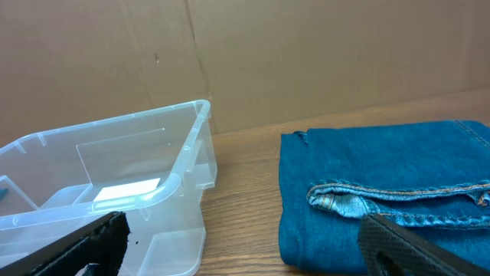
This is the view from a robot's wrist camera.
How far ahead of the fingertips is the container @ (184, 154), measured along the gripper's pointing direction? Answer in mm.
176 mm
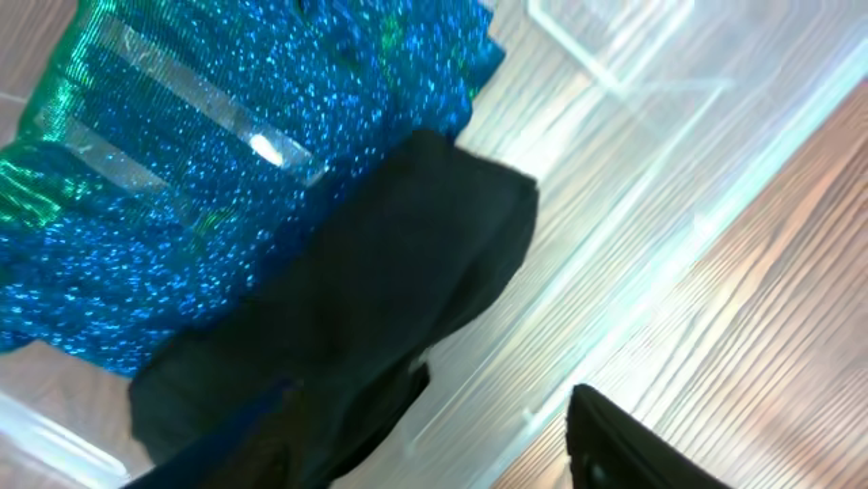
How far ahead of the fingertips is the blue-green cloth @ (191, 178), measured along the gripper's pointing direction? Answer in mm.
112 mm
